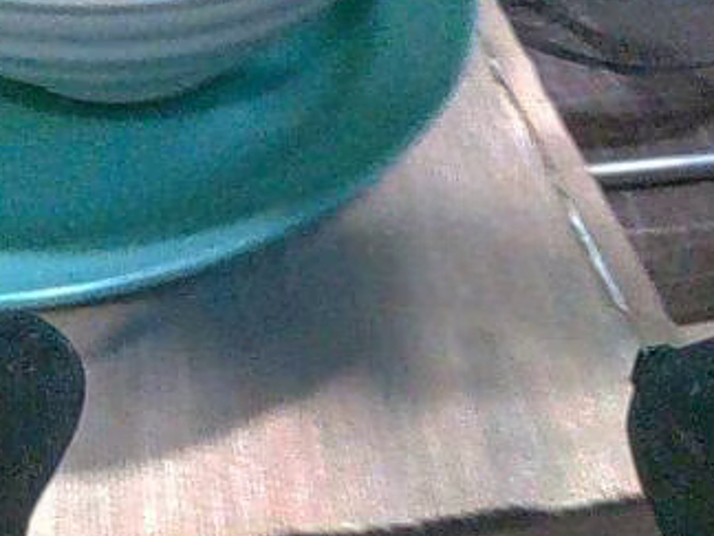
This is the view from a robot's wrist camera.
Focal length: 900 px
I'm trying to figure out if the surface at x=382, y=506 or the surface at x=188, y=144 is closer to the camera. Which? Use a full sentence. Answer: Between the surface at x=382, y=506 and the surface at x=188, y=144, the one closer to the camera is the surface at x=382, y=506.
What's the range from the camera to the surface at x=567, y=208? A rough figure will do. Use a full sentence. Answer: The camera's distance to the surface at x=567, y=208 comes out to 208 millimetres.
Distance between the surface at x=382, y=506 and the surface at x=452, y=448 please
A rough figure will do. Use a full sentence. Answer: The estimated distance from the surface at x=452, y=448 to the surface at x=382, y=506 is 18 millimetres.
